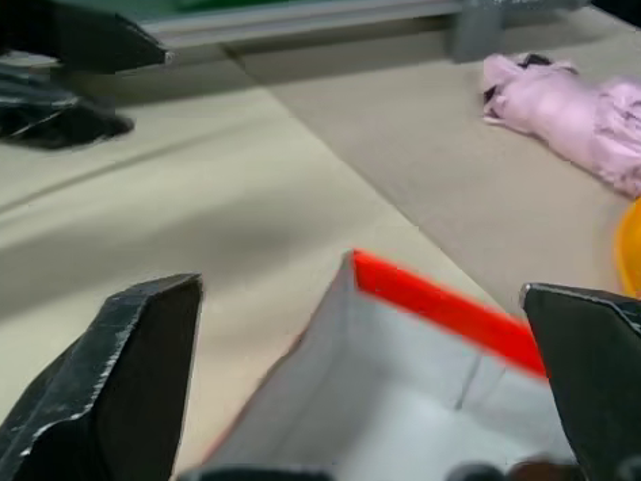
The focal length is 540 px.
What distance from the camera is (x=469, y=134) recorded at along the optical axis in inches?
17.29

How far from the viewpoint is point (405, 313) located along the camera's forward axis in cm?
24.3

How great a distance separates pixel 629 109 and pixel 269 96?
276 millimetres

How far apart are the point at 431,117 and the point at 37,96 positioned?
1.129 ft

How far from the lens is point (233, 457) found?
8.33 inches

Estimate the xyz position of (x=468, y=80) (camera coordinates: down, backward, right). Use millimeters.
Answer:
(-146, -495, 135)

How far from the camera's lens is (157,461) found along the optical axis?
0.07m

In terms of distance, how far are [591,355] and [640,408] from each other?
12 mm

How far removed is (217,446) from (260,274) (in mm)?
144

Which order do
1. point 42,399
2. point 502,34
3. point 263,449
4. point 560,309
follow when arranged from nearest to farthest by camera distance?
point 42,399 → point 560,309 → point 263,449 → point 502,34

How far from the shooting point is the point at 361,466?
0.24 m

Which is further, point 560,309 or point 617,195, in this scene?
point 617,195

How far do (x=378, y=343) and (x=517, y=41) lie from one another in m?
0.39

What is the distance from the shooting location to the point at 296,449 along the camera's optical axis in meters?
0.25

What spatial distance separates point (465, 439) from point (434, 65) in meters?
0.37

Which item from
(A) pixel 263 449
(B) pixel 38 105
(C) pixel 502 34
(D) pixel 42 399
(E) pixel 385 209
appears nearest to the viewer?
(D) pixel 42 399

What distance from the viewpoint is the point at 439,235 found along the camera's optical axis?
35.7cm

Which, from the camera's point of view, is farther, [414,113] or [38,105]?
[414,113]

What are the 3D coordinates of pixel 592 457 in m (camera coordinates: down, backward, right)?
(0.032, -0.077, 0.041)

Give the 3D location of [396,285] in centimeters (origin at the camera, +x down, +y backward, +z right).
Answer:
(2.0, -23.6, 3.4)

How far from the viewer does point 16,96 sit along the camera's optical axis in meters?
0.17

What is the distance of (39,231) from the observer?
0.34 metres

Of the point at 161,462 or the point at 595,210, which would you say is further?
the point at 595,210
